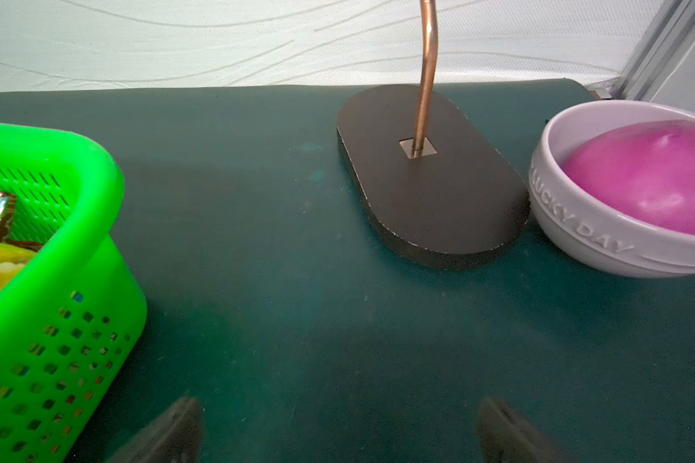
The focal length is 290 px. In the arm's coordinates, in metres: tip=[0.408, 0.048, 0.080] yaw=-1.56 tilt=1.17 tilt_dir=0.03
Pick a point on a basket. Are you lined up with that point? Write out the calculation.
Basket: at (47, 356)
Spot straight below the gripper: (342, 456)
Error right in the picture ~ -0.124 m
Error up in the picture ~ 0.024 m
Picture right, in the arm's axes = (cos(yaw), sin(yaw)) = (cos(-1.56), sin(-1.56)) = (0.011, -1.000)
Picture up, in the arm's axes = (-sin(yaw), cos(yaw)) = (1.000, 0.011)
Move = error right * picture right + error up * picture up = -0.124 * (0.011, -1.000) + 0.024 * (1.000, 0.011) = (0.023, 0.124) m
Target = tip + move = (0.408, 0.048) + (0.023, 0.124) = (0.431, 0.172) m
Length of the move = sqrt(0.023**2 + 0.124**2) = 0.126 m
Lined up (within 0.02 m)? 0.126 >= 0.02, so no
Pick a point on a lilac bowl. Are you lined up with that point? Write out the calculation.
Lilac bowl: at (583, 232)
Spot straight below the gripper: (342, 456)
Error right in the picture ~ 0.139 m
Error up in the picture ~ 0.093 m
Picture right, in the arm's axes = (cos(yaw), sin(yaw)) = (cos(-1.56), sin(-1.56)) = (0.011, -1.000)
Picture up, in the arm's axes = (-sin(yaw), cos(yaw)) = (1.000, 0.011)
Move = error right * picture right + error up * picture up = 0.139 * (0.011, -1.000) + 0.093 * (1.000, 0.011) = (0.095, -0.138) m
Target = tip + move = (0.408, 0.048) + (0.095, -0.138) = (0.503, -0.090) m
Length of the move = sqrt(0.095**2 + (-0.138)**2) = 0.168 m
Lined up (within 0.02 m)? 0.168 >= 0.02, so no
